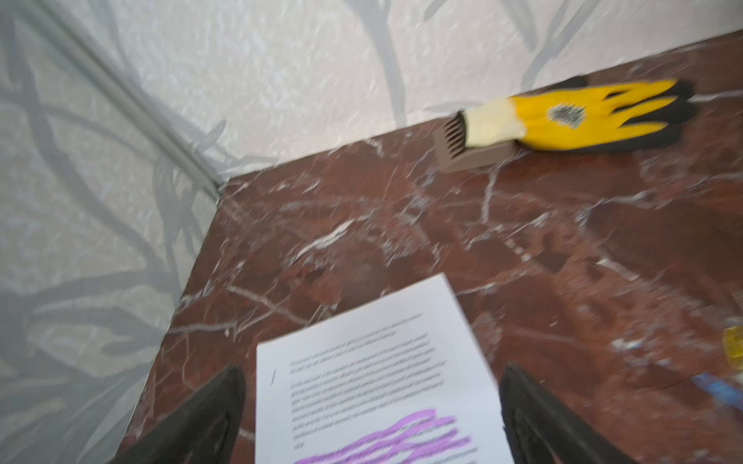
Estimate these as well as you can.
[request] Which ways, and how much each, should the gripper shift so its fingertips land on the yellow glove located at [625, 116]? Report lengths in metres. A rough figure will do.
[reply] right by 0.29 m / up by 0.06 m / forward by 0.25 m
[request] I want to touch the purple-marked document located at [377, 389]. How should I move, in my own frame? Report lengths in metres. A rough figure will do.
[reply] right by 0.01 m / down by 0.14 m / forward by 0.09 m
